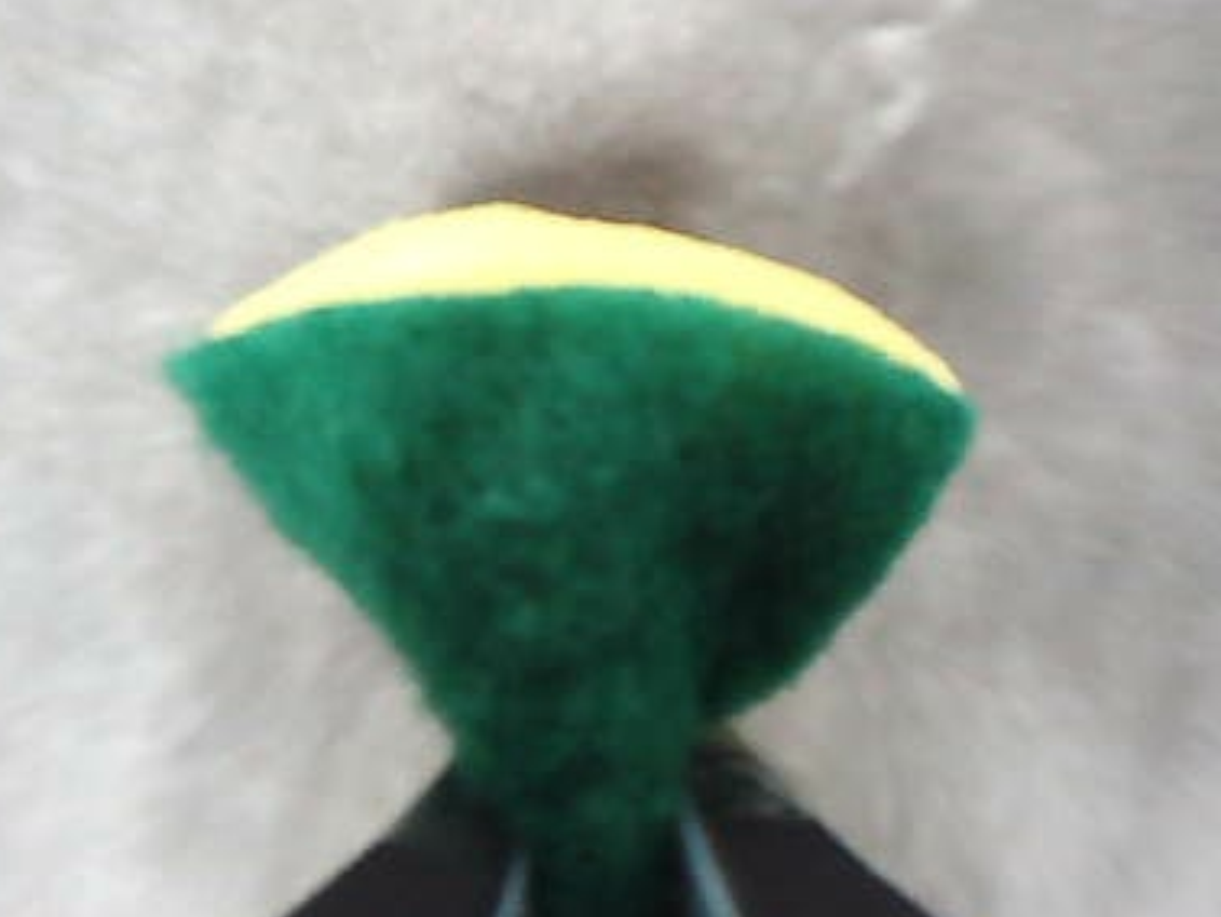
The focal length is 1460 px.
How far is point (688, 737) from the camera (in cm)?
10.2
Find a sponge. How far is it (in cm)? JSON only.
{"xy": [578, 500], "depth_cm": 9.9}
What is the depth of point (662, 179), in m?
0.144
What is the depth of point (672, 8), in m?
0.143
